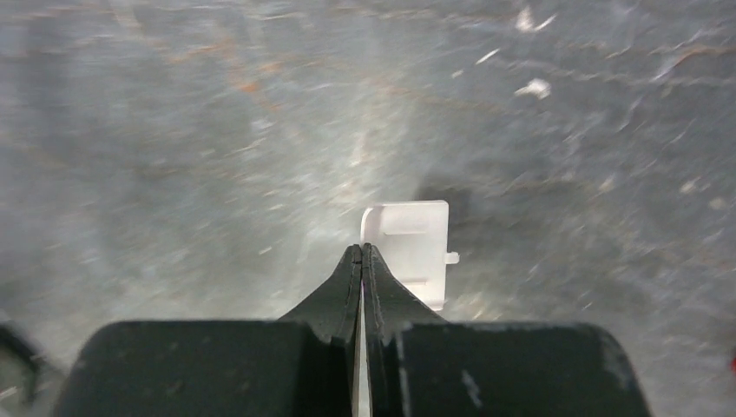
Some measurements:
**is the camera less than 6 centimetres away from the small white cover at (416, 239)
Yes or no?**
No.

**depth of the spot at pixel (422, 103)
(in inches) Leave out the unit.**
6.3

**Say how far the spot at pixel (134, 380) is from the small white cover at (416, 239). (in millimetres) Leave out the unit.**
124

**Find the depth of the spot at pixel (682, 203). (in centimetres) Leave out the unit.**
13.7

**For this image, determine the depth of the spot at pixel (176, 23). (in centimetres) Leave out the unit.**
19.5

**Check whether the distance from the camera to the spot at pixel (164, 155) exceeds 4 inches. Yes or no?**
Yes.

